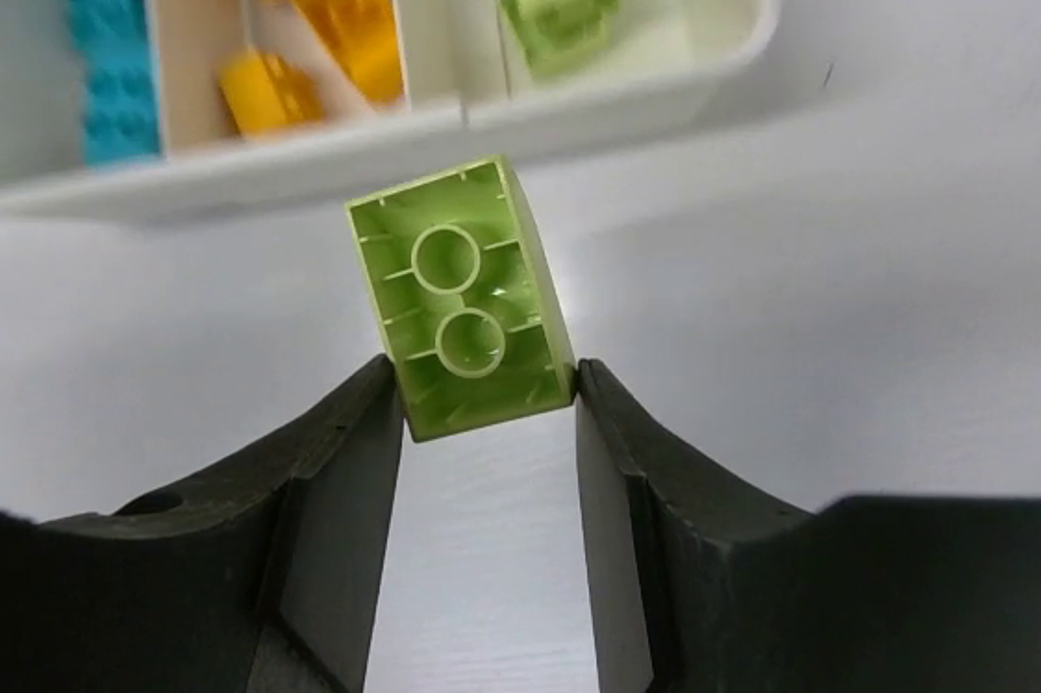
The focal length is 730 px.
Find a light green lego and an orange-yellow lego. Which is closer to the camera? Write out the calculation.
Light green lego: at (456, 269), depth ~ 14.2 cm
Orange-yellow lego: at (267, 93), depth ~ 26.8 cm
Compare the depths: 14.2 < 26.8
Closer to the camera: light green lego
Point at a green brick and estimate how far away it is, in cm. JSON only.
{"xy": [560, 4], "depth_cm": 23.6}
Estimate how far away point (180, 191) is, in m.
0.241
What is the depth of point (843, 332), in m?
0.261
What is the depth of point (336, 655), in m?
0.091
